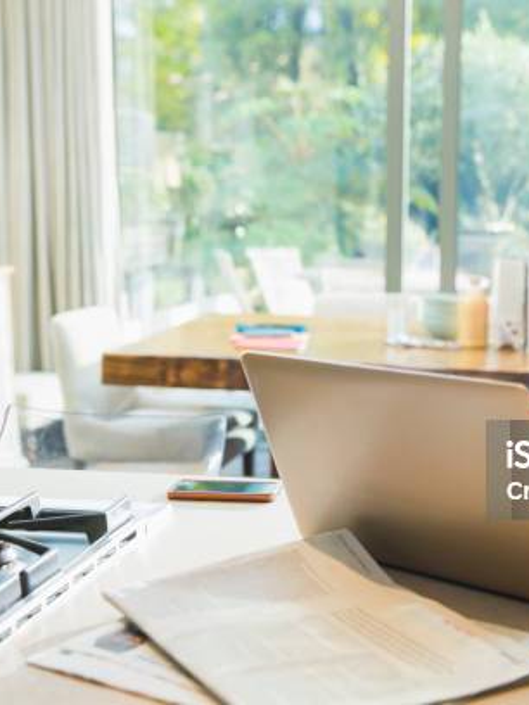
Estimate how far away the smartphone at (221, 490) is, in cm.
120.3
